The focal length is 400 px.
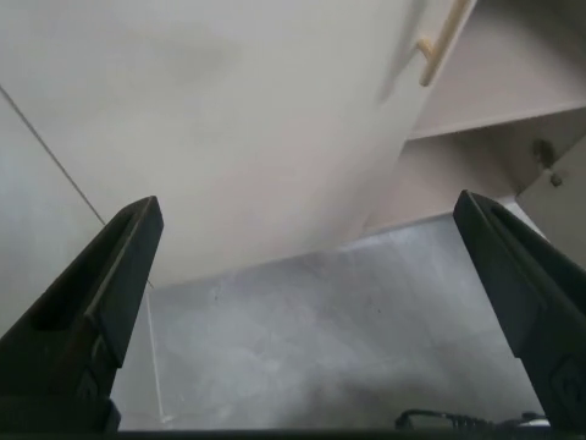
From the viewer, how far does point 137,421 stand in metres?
0.579

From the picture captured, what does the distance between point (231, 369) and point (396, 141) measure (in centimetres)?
51.1

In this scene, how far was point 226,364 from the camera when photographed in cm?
74.4

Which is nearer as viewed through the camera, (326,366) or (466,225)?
(466,225)

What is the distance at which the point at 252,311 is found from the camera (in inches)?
31.09

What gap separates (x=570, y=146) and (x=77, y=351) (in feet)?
2.726

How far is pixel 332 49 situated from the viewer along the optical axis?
339mm

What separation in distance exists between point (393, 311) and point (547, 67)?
0.498m

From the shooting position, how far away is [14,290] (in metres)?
0.324

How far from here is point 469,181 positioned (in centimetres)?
82.8

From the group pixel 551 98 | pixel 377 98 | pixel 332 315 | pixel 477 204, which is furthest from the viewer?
pixel 332 315

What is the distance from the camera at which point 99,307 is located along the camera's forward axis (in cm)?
7.9

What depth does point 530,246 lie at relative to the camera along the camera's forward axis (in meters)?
0.099

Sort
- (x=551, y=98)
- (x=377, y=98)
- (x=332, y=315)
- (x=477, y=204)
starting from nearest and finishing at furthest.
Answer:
(x=477, y=204) < (x=377, y=98) < (x=551, y=98) < (x=332, y=315)

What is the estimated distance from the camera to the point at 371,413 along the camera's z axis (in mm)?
731

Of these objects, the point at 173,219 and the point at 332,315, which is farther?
the point at 332,315

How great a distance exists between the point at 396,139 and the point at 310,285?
0.411 metres

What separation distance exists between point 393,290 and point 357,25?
0.616m

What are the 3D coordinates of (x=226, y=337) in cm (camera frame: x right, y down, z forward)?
(-13.0, 22.8, 76.4)

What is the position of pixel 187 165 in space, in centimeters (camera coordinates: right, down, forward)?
(-10.9, -5.6, 40.6)

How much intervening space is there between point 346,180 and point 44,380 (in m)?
0.496

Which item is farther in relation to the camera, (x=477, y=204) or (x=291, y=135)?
(x=291, y=135)

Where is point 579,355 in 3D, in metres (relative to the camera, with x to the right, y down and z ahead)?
(0.053, 0.025, 0.074)
